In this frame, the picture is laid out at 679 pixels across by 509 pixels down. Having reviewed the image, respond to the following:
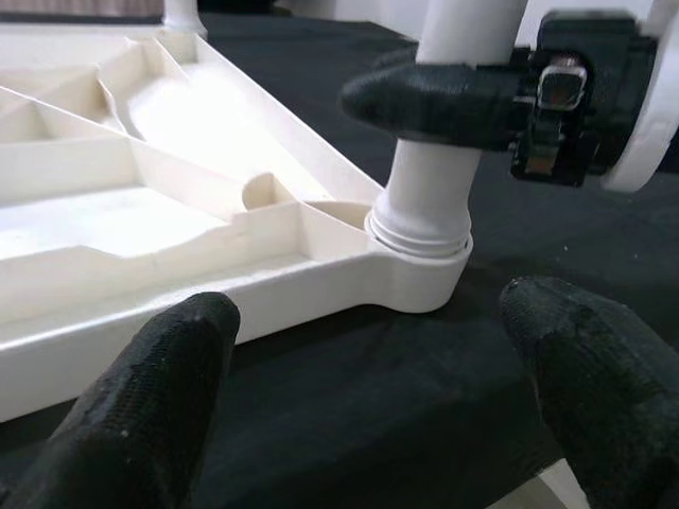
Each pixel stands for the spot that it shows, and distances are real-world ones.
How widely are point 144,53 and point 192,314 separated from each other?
18.29 inches

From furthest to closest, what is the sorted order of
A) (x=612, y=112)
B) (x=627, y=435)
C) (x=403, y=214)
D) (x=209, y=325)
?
(x=403, y=214), (x=612, y=112), (x=209, y=325), (x=627, y=435)

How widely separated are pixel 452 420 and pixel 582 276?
158mm

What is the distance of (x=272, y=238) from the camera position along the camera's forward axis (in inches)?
8.88

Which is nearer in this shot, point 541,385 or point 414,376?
point 541,385

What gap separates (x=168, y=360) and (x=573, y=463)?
0.07 meters

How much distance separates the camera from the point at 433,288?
21.7 centimetres

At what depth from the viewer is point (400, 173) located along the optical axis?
0.628 feet

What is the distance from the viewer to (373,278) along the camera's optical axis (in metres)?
0.21

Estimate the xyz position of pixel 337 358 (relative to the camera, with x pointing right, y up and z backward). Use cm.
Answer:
(-0.2, -4.8, -20.4)

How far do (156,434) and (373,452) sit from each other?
13.1 cm

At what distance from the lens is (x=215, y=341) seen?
0.09 m

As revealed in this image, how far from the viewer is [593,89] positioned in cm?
14.3

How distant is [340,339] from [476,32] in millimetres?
143

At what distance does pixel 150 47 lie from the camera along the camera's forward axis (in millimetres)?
450

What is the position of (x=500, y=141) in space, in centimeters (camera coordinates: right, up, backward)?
(6.0, 4.4, -16.3)

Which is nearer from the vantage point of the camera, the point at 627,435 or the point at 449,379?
the point at 627,435

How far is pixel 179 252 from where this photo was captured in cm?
20.9

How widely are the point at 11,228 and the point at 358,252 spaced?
0.20 m

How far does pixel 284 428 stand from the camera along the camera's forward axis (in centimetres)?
17.7

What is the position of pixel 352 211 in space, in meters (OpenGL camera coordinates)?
(0.005, 0.025, -0.237)

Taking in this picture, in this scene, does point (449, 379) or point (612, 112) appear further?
point (449, 379)

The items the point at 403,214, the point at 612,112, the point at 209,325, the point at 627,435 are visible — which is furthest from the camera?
the point at 403,214
